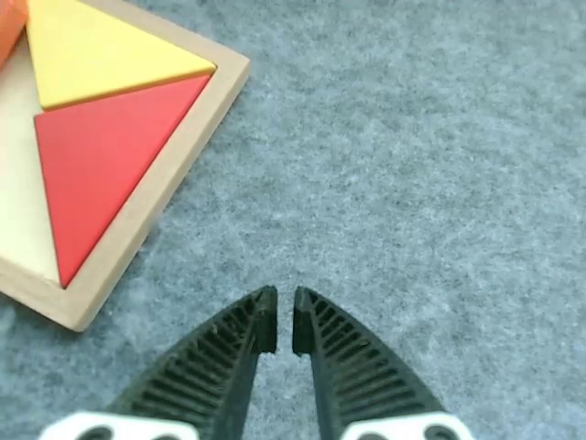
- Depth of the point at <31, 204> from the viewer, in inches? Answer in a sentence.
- The depth of the point at <31, 204> is 5.9 in.
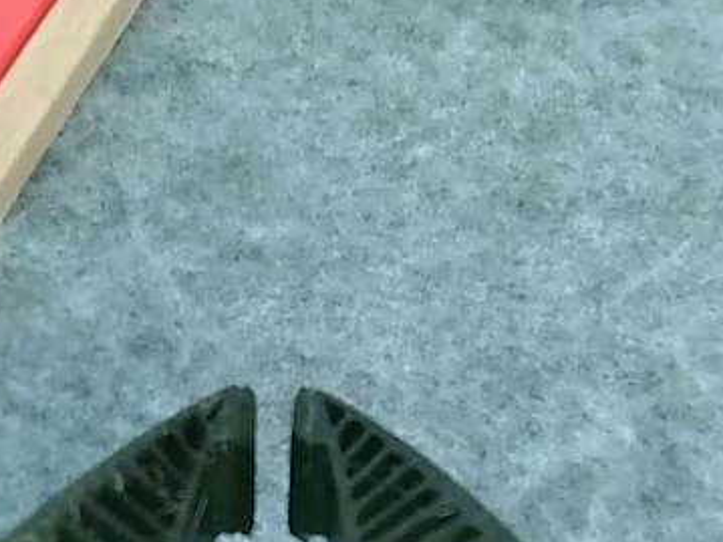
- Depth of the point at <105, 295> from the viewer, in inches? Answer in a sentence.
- The depth of the point at <105, 295> is 6.0 in.
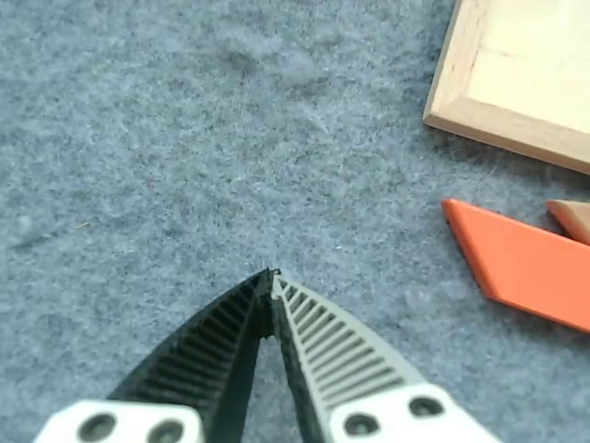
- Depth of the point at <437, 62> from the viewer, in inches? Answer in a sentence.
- The depth of the point at <437, 62> is 5.5 in.
